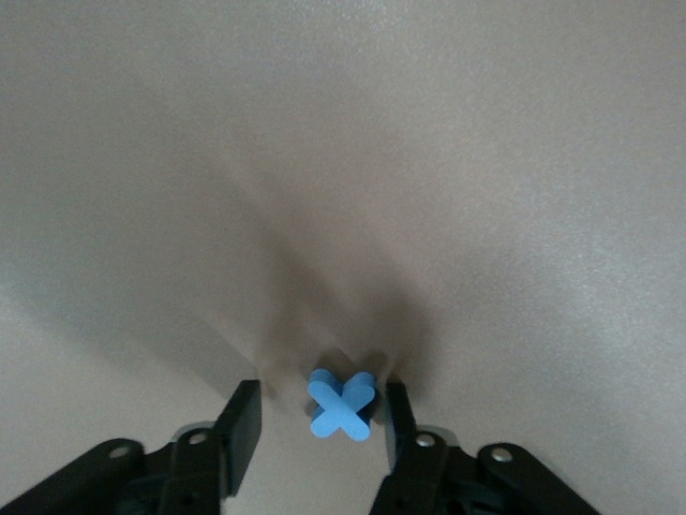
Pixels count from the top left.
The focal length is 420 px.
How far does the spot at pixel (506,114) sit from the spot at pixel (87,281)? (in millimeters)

157

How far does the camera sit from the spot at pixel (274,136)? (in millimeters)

134

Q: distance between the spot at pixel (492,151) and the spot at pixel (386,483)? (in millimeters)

98

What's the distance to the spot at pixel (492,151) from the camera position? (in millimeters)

128

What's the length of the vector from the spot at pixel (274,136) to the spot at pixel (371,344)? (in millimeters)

79

